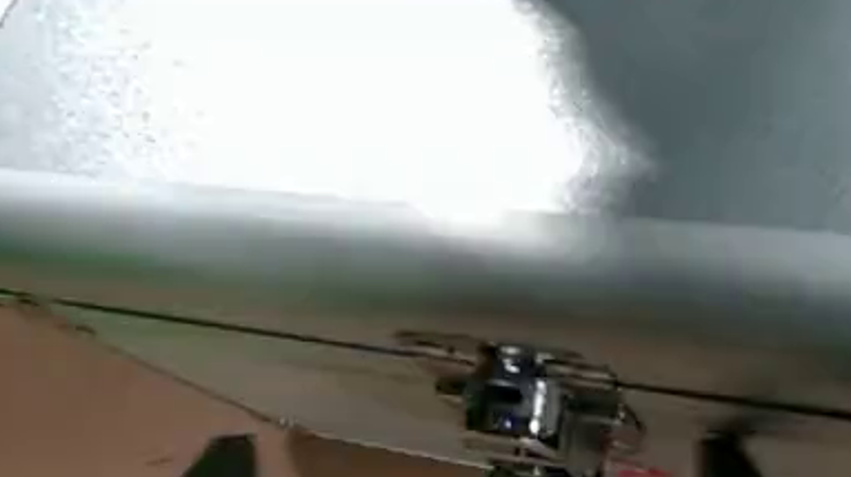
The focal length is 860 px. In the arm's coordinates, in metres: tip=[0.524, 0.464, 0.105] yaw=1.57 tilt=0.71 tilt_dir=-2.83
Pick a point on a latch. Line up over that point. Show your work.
Latch: at (536, 411)
Where the gripper would land: (484, 451)
Error right in the picture ≈ 0.017 m
Error up in the picture ≈ -0.001 m
Picture right, in the arm's axes = (cos(yaw), sin(yaw)) = (cos(1.57), sin(1.57)) = (0.001, 1.000)
Picture up, in the arm's axes = (-sin(yaw), cos(yaw)) = (-1.000, 0.001)
Move = error right × picture right + error up × picture up = 0.017 × (0.001, 1.000) + (-0.001) × (-1.000, 0.001) = (0.001, 0.017) m
New position = tip + move = (0.524, 0.464) + (0.001, 0.017) = (0.525, 0.481) m
Length of the move = √(0.001² + 0.017²) = 0.017 m
Lined up before the move (within 0.02 m)? 0.017 < 0.02, so yes
